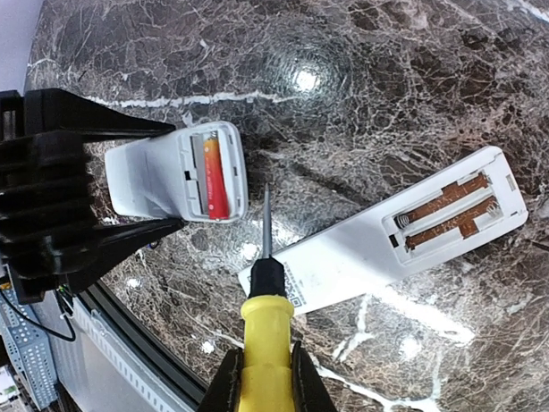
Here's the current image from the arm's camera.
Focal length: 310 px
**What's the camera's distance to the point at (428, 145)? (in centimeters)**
roughly 13.1 cm

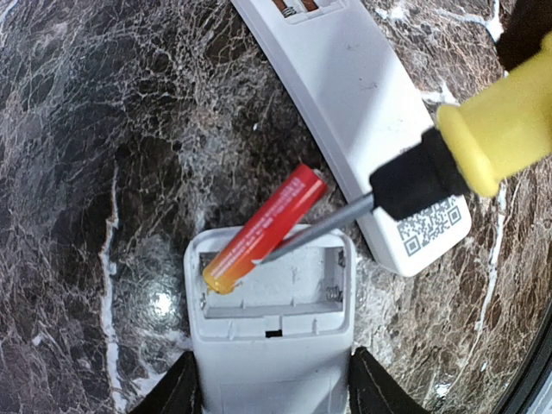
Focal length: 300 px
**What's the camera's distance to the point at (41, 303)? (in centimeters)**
roughly 9.5 cm

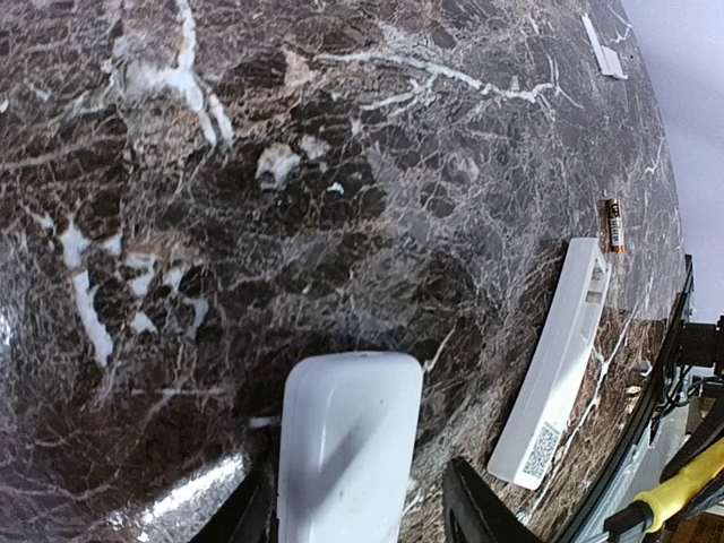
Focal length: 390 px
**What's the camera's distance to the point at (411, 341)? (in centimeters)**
roughly 14.9 cm

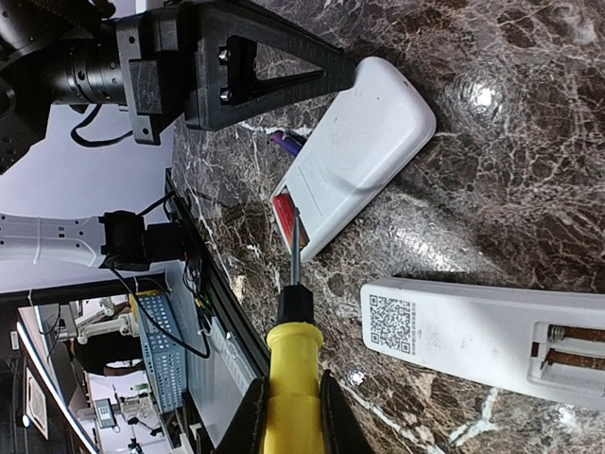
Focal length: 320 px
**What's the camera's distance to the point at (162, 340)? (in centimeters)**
roughly 65.5 cm

